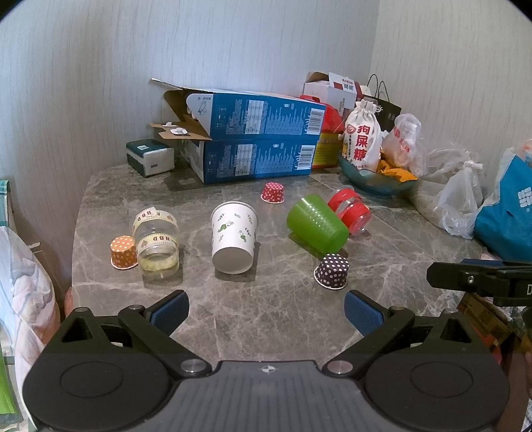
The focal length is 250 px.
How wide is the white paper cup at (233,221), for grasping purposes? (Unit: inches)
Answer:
Roughly 2.1in
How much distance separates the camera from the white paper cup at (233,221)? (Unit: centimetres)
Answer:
Roughly 31.1cm
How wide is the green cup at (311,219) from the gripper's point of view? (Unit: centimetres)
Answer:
Roughly 6.2cm
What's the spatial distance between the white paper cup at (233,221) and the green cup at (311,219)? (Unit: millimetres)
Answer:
Roughly 118mm
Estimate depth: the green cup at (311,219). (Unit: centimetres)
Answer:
Roughly 35.9cm
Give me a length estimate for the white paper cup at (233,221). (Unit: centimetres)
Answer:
Roughly 9.7cm
